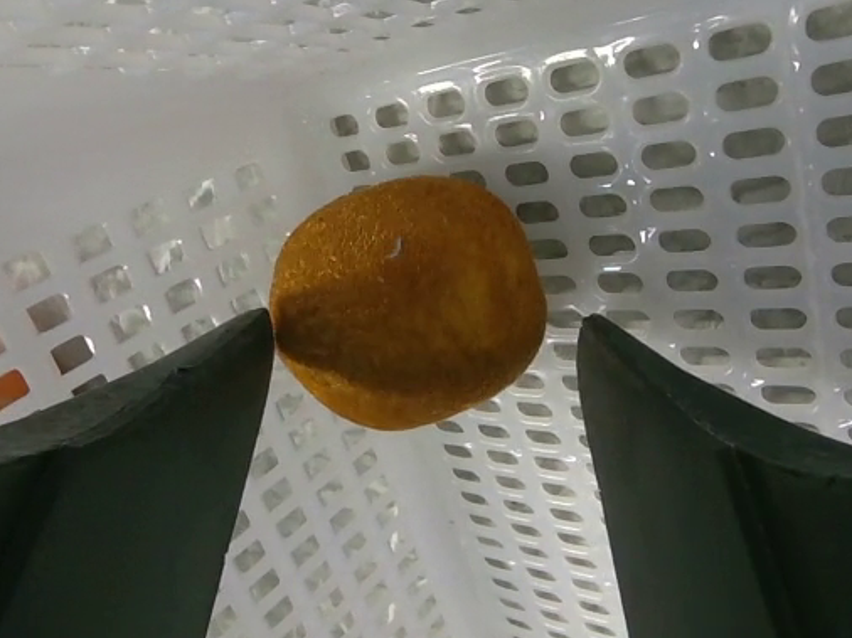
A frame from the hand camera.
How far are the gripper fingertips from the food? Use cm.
1.1 cm.

